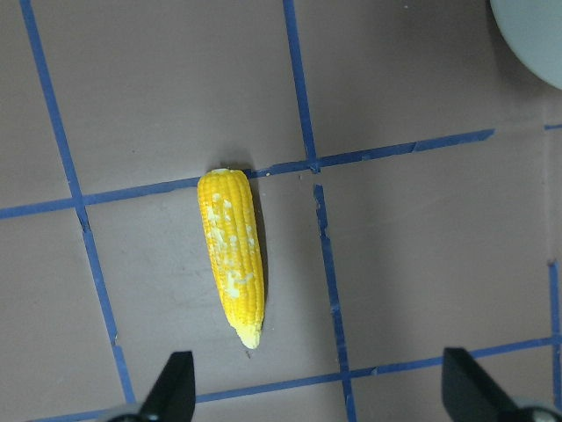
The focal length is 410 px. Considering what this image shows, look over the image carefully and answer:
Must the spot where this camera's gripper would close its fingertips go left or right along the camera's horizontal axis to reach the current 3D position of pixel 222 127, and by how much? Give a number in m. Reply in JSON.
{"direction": "left", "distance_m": 0.072}

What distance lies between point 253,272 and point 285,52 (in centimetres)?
21.3

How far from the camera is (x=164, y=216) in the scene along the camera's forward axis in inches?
16.45

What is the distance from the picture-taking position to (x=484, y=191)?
42.2cm

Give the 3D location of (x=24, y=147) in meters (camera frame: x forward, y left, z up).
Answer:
(0.399, 0.255, 0.064)

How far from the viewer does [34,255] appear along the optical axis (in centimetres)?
42.1

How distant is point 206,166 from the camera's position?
1.342 ft

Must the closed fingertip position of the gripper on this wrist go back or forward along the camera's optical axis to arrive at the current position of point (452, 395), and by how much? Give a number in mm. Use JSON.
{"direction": "back", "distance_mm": 24}

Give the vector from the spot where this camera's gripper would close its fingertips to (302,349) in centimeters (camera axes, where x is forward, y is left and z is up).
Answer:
(29.2, -0.9, -9.4)

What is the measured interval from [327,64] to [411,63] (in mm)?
81

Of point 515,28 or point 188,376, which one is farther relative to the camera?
point 515,28

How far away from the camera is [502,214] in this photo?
428mm

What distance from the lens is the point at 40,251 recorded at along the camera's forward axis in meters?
0.420

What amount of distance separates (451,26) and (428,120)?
0.089 meters

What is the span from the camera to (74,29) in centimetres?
38.0

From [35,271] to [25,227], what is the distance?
1.86 inches

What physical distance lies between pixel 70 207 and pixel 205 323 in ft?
0.602

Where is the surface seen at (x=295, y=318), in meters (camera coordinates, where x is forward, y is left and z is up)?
(0.445, -0.013, -0.116)

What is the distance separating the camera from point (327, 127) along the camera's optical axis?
1.328 ft

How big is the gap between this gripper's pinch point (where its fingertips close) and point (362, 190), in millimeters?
279

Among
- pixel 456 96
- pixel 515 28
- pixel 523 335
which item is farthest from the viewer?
pixel 523 335

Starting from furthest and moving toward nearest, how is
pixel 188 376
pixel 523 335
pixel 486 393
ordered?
pixel 523 335, pixel 188 376, pixel 486 393

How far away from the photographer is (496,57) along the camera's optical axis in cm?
39.7

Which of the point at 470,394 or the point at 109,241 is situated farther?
the point at 109,241

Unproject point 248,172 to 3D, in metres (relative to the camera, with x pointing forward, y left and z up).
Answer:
(0.411, 0.035, 0.040)

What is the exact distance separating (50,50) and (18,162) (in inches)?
4.44

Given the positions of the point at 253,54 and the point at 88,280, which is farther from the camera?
the point at 88,280
